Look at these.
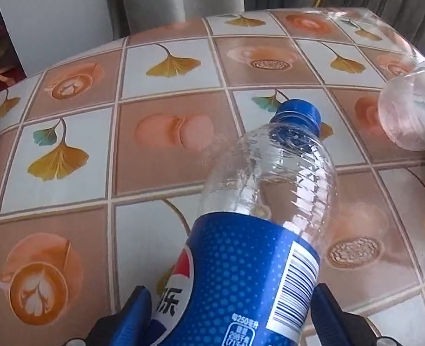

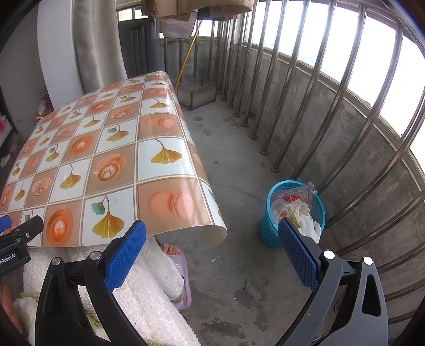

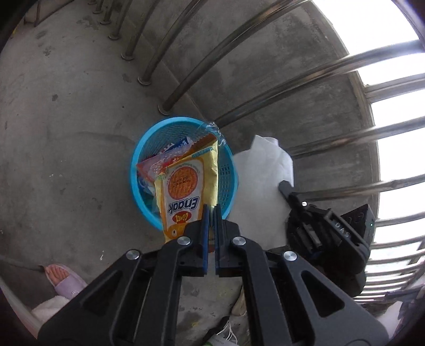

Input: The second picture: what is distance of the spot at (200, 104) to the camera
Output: 132 cm or so.
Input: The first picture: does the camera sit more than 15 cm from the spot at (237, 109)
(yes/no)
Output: yes
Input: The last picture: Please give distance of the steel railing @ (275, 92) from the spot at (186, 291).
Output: It's about 71 cm.
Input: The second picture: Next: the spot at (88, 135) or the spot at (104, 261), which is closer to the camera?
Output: The spot at (104, 261) is nearer.
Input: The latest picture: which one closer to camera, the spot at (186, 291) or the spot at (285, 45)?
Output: The spot at (285, 45).
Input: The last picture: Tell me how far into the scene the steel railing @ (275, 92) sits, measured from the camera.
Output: 35 cm or so.
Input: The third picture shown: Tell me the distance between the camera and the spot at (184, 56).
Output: Estimated at 46 cm.
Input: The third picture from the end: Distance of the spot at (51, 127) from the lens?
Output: Maybe 22 cm.
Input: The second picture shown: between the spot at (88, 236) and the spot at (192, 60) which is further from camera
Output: I'd go with the spot at (192, 60).
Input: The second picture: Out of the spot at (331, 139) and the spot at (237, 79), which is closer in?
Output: That would be the spot at (331, 139).
